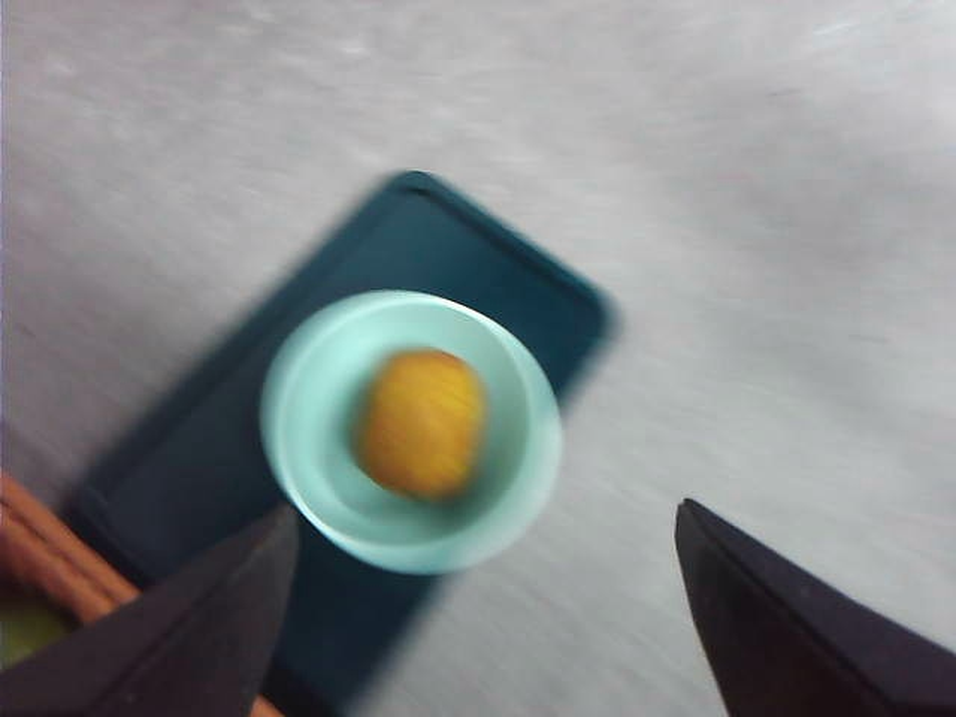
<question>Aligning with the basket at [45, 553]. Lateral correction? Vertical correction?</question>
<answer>left by 16.3 cm / down by 8.3 cm</answer>
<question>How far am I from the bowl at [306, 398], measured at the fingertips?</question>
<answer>about 20.7 cm</answer>
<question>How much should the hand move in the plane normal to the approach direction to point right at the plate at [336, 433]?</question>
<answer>left by 7.6 cm / down by 7.9 cm</answer>
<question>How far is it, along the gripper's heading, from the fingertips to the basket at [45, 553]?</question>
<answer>about 10.3 cm</answer>
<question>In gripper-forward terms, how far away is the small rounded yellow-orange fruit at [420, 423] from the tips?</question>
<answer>about 17.1 cm</answer>
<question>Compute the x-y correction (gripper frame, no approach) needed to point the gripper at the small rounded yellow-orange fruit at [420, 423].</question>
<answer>left by 3.2 cm / down by 6.3 cm</answer>
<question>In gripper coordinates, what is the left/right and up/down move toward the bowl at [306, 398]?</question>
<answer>left by 8.5 cm / down by 5.5 cm</answer>
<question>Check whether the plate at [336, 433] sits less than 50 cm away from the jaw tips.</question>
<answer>yes</answer>
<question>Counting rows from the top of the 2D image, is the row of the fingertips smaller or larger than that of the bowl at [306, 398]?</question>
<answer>larger</answer>
